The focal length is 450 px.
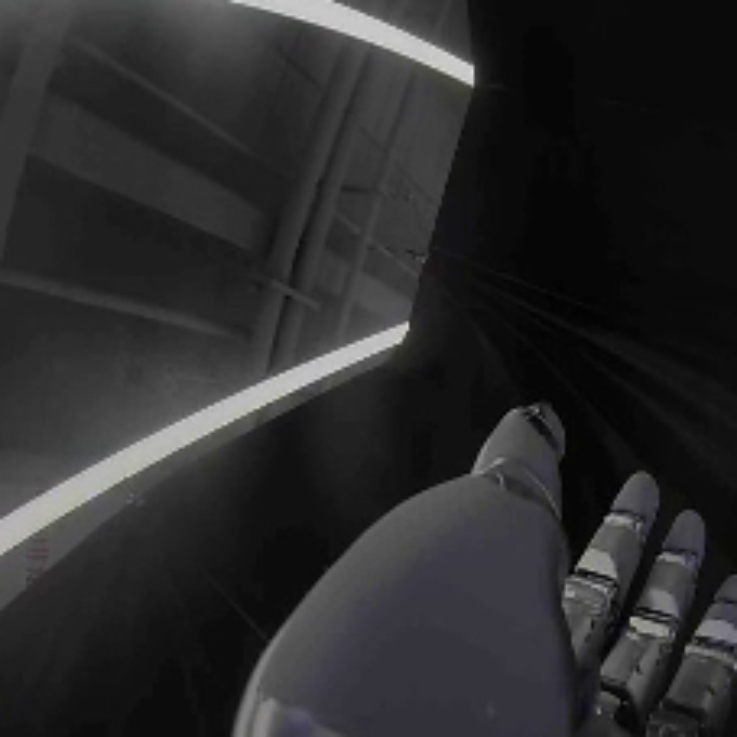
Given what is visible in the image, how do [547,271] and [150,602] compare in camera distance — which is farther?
[547,271]

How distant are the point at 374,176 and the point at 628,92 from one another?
1961 mm

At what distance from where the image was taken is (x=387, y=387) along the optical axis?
51.79 inches

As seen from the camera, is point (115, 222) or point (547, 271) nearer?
point (547, 271)

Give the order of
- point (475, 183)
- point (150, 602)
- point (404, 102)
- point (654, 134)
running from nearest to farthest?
point (150, 602) < point (654, 134) < point (475, 183) < point (404, 102)

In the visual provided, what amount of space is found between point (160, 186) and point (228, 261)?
616mm

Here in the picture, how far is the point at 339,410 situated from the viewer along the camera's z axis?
1.257 metres

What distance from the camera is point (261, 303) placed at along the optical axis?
255.8cm

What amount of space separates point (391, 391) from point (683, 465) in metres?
0.820

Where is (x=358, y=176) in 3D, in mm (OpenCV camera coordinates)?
(-90, -982, 2801)

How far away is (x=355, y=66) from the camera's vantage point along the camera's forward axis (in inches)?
97.32

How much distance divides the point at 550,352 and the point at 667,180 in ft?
1.720

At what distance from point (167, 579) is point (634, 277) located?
4.154 ft

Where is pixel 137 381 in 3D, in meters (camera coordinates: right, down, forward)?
(-1.329, 0.029, 2.432)

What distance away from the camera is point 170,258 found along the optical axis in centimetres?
231.4

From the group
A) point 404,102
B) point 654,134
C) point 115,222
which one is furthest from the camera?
point 404,102

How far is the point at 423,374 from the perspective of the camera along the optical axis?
1.366 m

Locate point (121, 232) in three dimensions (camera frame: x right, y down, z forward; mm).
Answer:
(-1253, -559, 2090)

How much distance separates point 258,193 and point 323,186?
0.386 m

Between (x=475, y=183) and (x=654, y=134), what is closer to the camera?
(x=654, y=134)

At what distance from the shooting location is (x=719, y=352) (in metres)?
0.853

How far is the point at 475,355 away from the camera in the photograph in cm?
128.5

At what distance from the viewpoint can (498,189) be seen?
4.680 feet
